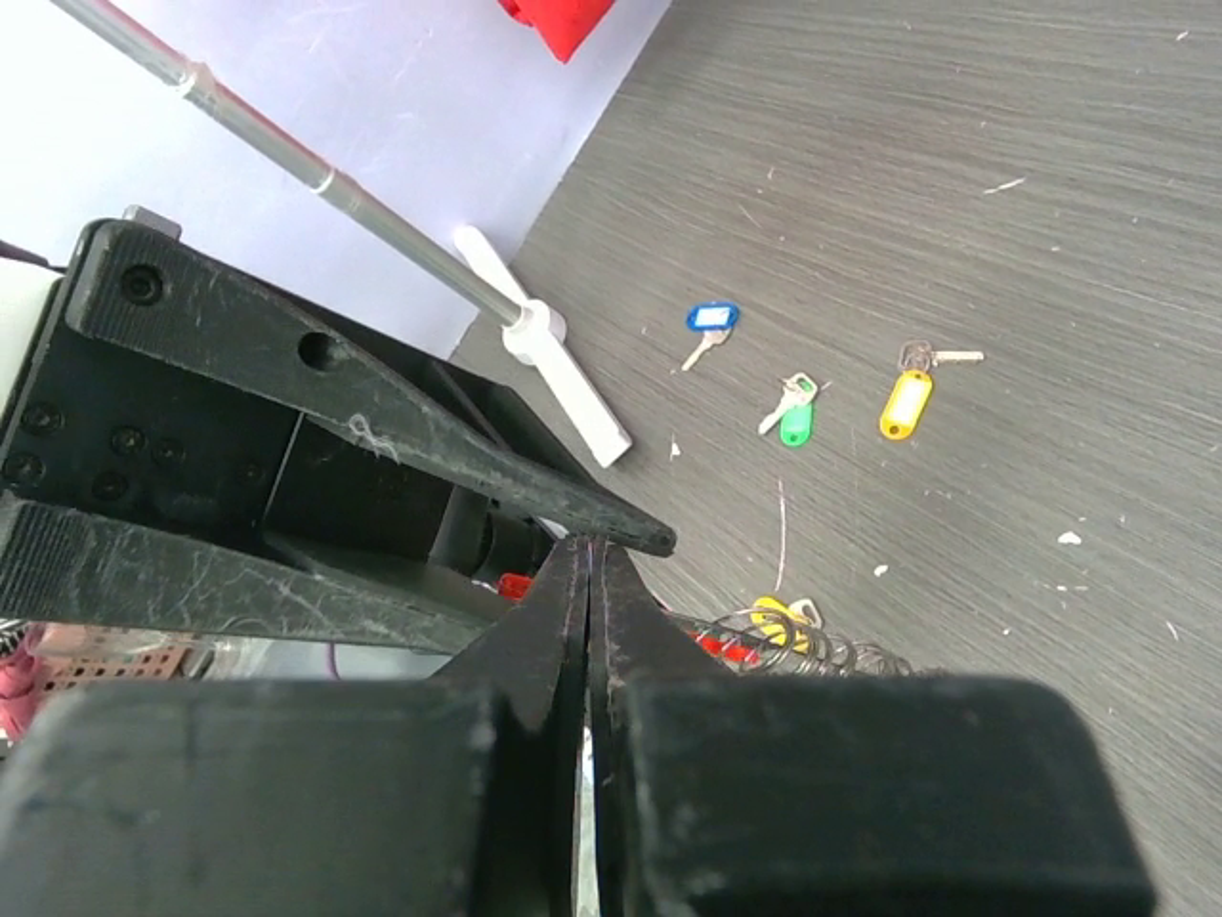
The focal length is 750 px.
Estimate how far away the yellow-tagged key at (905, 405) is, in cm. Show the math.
Physical size ≈ 4.9 cm
Edge pixels: (890, 439), (921, 371)
Size in pixels = √((921 - 890)² + (439 - 371)²) = 75 px
Distance from the camera = focal length × physical size / size in pixels = 750 × 4.9 / 75 = 49.0 cm
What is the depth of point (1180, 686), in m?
0.372
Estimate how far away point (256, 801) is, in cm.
3.1
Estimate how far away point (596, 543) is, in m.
0.142
